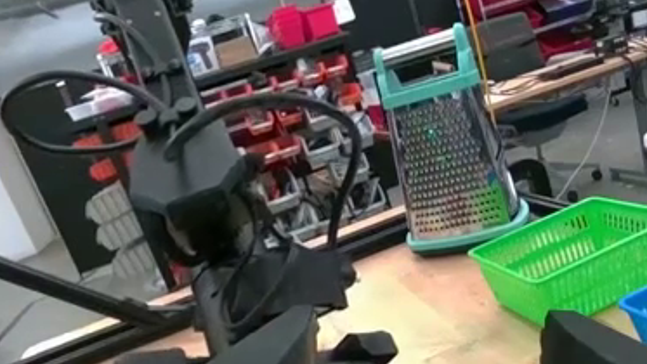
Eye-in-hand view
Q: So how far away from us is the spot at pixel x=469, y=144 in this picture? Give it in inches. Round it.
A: 25 in
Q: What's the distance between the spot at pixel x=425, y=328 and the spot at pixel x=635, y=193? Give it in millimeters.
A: 2795 mm
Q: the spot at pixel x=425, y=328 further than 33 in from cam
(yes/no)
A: No
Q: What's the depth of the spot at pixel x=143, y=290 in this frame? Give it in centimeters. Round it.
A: 297 cm
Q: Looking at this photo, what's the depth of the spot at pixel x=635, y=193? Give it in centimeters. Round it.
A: 284 cm
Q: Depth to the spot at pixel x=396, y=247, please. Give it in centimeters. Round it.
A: 77 cm
